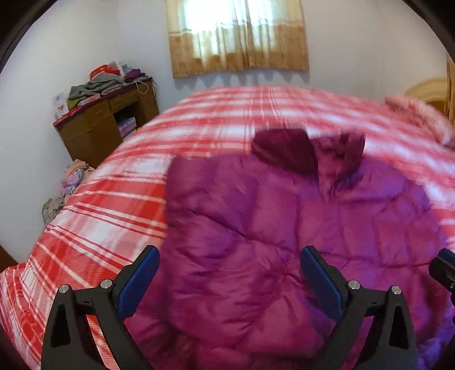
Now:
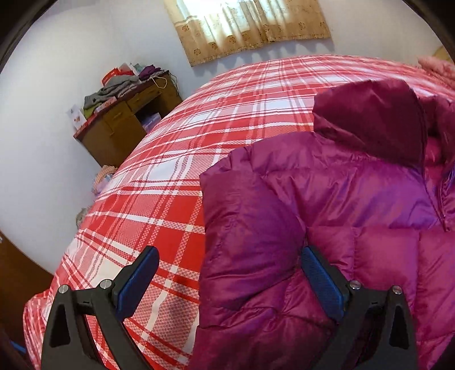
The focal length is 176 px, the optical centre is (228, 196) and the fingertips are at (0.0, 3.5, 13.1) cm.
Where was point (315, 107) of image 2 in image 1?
[252, 138]
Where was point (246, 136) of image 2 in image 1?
[207, 152]
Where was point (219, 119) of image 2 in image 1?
[191, 135]
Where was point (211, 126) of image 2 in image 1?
[184, 140]
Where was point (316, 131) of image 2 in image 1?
[253, 154]
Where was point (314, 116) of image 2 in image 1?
[252, 144]
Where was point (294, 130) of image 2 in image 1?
[241, 151]
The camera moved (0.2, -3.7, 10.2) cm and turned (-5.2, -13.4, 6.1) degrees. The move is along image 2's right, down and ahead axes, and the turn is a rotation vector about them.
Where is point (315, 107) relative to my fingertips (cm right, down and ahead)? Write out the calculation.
In image 1: (252, 138)
Lens distortion: too large to triangulate
Estimated depth ≈ 14.0 cm
Right of the camera ≈ 8.5 cm
Down from the camera ≈ -8.7 cm
Offset = (right, down, depth) − fingertips = (8.5, -8.7, 14.0) − (0.0, 3.5, 13.1) = (8.5, -12.2, 0.9) cm
Between the fingers? no
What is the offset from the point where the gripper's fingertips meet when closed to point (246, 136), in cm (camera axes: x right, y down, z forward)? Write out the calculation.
In image 1: (207, 152)
Lens distortion: small
Without the rotation = (207, 152) rotated by (5.2, 13.4, -6.1) degrees = (243, 135)
Shift in x = 243 − 246 = -3 px, too small to triangulate
Estimated depth ≈ 21.9 cm
Right of the camera ≈ 2.2 cm
Down from the camera ≈ -7.8 cm
Offset = (right, down, depth) − fingertips = (2.2, -7.8, 21.9) − (0.0, 3.5, 13.1) = (2.2, -11.3, 8.8) cm
Between the fingers? no
